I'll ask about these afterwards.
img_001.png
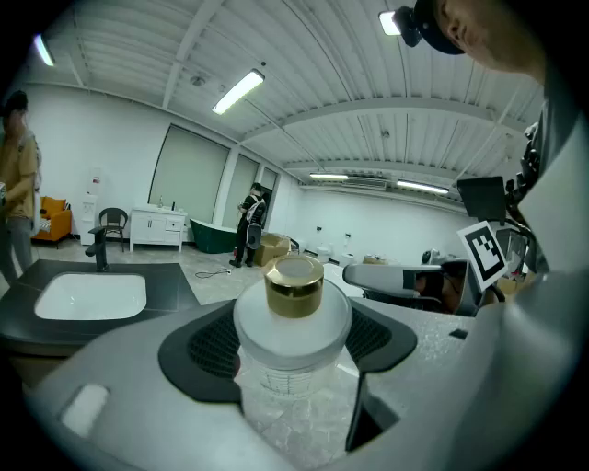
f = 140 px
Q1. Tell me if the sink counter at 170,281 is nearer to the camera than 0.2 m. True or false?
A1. False.

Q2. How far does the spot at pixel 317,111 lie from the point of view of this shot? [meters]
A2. About 1.73 m.

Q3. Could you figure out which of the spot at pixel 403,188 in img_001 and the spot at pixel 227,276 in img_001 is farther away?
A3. The spot at pixel 403,188 in img_001.

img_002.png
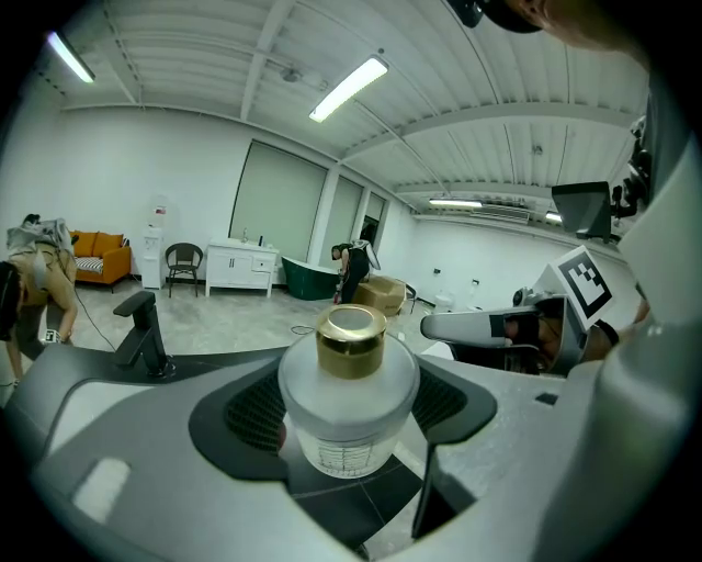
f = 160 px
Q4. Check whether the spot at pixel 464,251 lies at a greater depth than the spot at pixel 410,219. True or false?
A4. False.

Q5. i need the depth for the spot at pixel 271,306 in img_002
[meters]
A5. About 2.32 m.

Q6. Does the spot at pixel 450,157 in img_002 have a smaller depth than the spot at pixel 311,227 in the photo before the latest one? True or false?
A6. True.

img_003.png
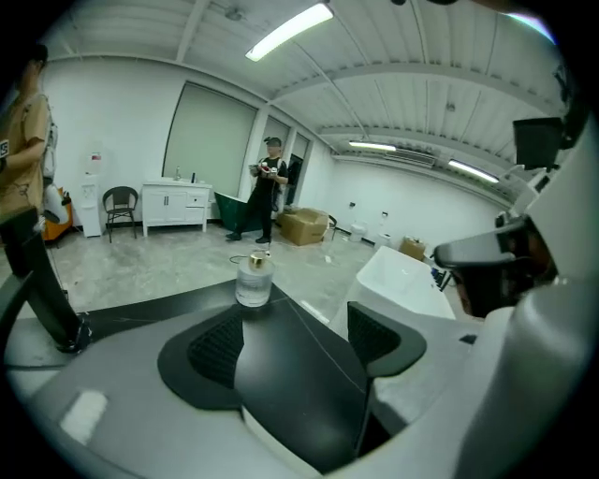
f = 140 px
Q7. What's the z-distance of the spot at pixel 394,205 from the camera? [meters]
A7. About 3.88 m.

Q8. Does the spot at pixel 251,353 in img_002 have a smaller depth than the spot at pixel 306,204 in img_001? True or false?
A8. True.

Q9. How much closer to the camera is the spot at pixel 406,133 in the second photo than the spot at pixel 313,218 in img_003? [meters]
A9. 1.19 m.

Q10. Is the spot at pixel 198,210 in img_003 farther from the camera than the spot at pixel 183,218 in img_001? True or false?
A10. False.

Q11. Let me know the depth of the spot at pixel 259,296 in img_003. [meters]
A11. About 0.27 m.

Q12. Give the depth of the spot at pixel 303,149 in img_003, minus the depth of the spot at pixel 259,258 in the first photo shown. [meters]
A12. 0.92 m.

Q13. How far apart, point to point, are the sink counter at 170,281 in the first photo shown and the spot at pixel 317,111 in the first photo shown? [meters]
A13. About 2.60 m.

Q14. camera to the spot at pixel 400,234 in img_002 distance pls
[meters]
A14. About 4.84 m.

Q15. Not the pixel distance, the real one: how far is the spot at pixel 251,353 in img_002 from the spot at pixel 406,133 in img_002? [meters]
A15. About 2.74 m.

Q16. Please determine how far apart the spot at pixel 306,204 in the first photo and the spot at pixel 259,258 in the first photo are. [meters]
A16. About 3.43 m.

